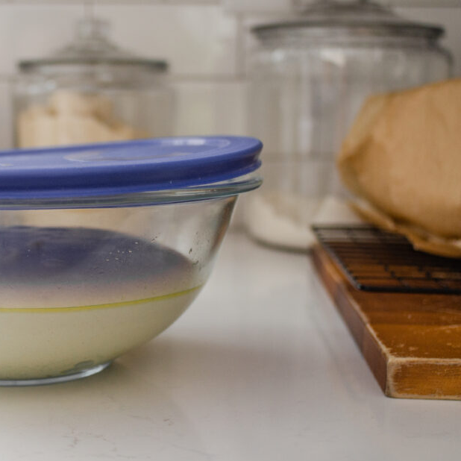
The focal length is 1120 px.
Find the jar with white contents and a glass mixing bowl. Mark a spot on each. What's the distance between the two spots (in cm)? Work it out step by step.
Jar with white contents: pixel (91, 93), depth ≈ 97.6 cm
Glass mixing bowl: pixel (18, 248), depth ≈ 59.6 cm
Offset across the image ≈ 14.3 cm
Depth offset = 97.6 - 59.6 = 38.0 cm
Total distance = sqrt(offset across the image^2 + depth offset^2) = sqrt(14.3^2 + 38.0^2) = 40.6 cm
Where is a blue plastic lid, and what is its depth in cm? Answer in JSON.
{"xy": [21, 171], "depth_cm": 56.0}
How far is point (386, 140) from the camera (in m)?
0.853
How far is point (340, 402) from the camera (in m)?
0.628
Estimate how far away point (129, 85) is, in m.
0.990
